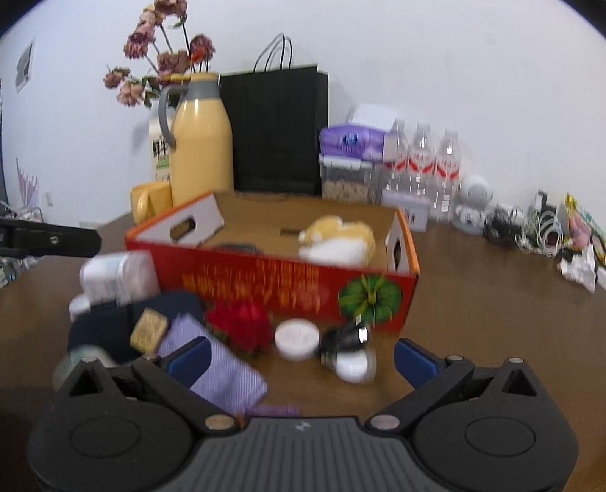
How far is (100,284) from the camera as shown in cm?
24.3

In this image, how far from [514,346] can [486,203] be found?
421mm

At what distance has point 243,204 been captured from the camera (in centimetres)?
48.2

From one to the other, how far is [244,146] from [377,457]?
0.67 meters

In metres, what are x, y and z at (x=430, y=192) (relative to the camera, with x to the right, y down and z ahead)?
(0.291, -0.186, 0.581)

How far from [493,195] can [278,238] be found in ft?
1.80

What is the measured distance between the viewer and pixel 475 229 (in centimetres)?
57.2

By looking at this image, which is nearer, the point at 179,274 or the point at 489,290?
the point at 179,274

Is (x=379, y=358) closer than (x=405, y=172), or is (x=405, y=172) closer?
(x=379, y=358)

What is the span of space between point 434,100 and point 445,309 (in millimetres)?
512

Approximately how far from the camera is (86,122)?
0.81 m

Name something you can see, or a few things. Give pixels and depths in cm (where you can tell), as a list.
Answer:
- red flower [242,326]: 22.7 cm
- white round lid [296,338]: 25.1 cm
- light bulb [350,354]: 22.8 cm
- purple striped pouch [216,369]

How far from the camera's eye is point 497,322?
0.28 m

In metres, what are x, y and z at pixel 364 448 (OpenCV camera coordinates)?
(0.012, 0.035, 0.048)

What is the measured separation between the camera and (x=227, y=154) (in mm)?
533

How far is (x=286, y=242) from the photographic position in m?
0.46

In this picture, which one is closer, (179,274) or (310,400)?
(310,400)

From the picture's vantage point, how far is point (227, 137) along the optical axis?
1.698 ft
